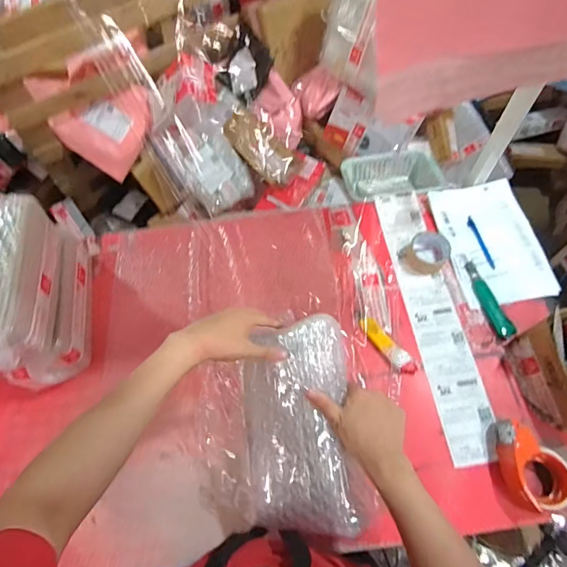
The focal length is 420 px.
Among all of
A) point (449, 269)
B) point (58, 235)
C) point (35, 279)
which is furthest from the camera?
point (449, 269)

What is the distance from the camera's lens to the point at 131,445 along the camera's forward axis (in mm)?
494

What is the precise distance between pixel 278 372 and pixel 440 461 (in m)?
0.390

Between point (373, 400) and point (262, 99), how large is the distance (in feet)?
4.068

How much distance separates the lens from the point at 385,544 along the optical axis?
27.92 inches

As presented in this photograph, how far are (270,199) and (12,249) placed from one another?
0.874 metres

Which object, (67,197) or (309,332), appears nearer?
(309,332)

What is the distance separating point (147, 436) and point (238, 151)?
0.963m

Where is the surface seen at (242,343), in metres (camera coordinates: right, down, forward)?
(-0.058, 0.084, 0.591)

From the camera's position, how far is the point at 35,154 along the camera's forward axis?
61.29 inches

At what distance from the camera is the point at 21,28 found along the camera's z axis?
1166 mm

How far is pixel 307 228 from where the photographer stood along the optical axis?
99.5 cm

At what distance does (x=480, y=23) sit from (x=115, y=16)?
1.460 m

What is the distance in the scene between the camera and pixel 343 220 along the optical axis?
3.314 feet

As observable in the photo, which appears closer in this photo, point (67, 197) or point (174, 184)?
point (174, 184)

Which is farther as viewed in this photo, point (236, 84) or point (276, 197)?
point (236, 84)

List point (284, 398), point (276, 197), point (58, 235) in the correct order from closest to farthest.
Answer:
point (284, 398) → point (58, 235) → point (276, 197)

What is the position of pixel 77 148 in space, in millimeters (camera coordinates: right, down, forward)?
(-779, -510, 1583)

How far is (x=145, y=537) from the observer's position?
731 mm

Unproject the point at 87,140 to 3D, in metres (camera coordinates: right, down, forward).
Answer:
(-0.741, -0.541, 1.584)

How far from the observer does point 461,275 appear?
0.938m

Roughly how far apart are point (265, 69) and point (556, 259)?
1.442m

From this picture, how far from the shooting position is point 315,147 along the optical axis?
151.5cm
